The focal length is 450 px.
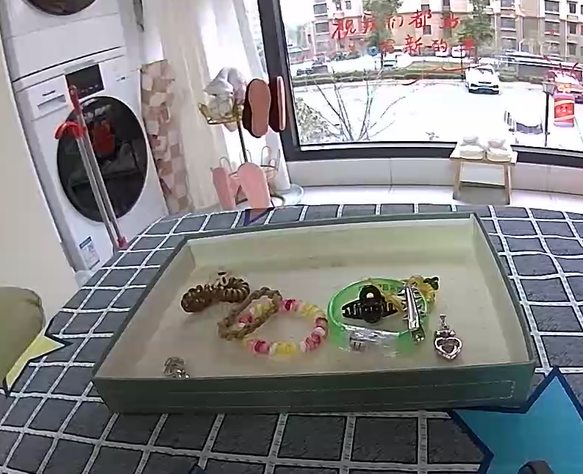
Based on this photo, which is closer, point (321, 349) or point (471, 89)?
point (321, 349)

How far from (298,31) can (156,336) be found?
194.8 centimetres

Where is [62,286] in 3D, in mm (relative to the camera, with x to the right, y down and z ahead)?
(-633, 102, 1135)

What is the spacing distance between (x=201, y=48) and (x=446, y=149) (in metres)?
1.190

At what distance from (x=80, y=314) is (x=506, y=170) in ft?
5.753

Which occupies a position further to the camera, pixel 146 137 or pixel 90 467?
pixel 146 137

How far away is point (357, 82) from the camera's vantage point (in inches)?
80.13

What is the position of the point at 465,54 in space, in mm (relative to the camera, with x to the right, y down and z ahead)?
(720, -856, 1801)

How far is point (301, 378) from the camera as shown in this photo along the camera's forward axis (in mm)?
246

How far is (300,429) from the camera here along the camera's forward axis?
251 millimetres

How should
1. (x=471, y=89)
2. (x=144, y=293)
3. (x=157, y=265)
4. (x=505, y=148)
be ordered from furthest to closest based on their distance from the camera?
(x=471, y=89)
(x=505, y=148)
(x=157, y=265)
(x=144, y=293)

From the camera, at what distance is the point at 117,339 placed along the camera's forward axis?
12.72 inches

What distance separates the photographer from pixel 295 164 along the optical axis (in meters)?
2.228

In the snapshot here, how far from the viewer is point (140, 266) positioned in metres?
0.500

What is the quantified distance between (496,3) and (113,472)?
2.077 metres

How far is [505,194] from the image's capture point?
1789mm

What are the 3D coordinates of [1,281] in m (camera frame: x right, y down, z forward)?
(-0.707, 0.059, 0.935)

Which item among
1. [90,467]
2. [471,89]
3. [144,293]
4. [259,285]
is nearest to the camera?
[90,467]

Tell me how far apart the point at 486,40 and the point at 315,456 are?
6.534 feet

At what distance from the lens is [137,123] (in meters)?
1.826

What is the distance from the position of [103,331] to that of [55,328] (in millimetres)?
73

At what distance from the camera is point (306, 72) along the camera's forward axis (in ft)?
6.842

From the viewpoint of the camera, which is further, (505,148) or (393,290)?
(505,148)
